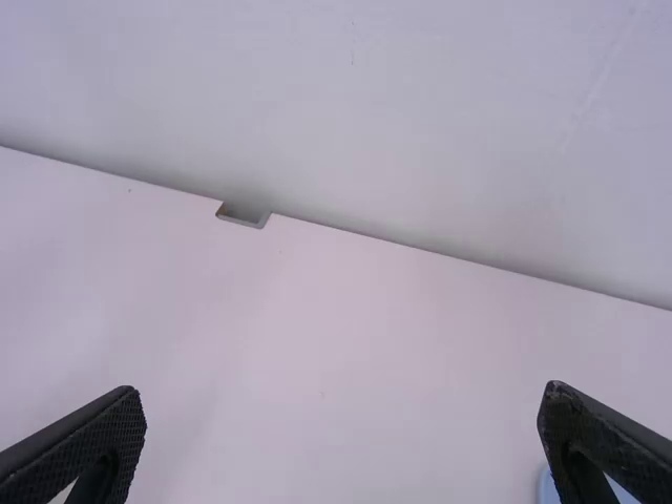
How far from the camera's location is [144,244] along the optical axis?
1.560ft

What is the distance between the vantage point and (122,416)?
0.087 m

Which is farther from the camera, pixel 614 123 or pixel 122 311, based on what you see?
pixel 122 311

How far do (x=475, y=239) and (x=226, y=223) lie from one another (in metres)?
0.302

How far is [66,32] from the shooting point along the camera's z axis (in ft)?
1.458

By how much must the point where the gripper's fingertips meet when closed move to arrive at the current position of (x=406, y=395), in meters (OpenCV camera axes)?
(0.063, 0.092, 0.282)

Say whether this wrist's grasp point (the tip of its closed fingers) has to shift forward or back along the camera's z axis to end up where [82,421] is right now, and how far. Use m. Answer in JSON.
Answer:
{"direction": "back", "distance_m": 0.020}

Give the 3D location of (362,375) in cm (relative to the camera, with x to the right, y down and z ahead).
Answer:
(2.4, 11.1, 38.7)

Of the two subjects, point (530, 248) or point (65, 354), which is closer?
point (65, 354)

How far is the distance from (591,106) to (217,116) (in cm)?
37.5

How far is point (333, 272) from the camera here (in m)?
0.467

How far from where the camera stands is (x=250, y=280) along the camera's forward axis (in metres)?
0.452

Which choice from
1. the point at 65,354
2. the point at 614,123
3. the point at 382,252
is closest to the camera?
the point at 614,123

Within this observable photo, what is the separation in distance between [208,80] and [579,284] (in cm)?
48.7

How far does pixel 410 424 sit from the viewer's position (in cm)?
36.0

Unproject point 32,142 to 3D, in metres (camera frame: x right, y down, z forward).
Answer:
(-0.443, -0.166, 0.591)

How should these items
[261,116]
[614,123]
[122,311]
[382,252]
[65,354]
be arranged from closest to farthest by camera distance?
[614,123] → [65,354] → [122,311] → [261,116] → [382,252]

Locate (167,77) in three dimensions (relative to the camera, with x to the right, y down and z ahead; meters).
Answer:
(-0.187, -0.198, 0.449)

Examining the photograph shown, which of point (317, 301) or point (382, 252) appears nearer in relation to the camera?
point (317, 301)

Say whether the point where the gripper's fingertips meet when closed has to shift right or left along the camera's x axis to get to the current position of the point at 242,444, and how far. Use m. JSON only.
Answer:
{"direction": "left", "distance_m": 0.080}

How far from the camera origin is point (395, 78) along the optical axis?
1.248 feet

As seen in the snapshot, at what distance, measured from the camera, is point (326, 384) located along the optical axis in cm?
37.9

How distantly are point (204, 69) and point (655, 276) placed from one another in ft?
1.782

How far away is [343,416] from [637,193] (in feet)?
1.147

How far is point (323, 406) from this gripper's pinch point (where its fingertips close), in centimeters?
28.8

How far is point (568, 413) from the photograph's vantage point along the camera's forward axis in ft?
0.271

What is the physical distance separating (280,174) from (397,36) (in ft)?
0.703
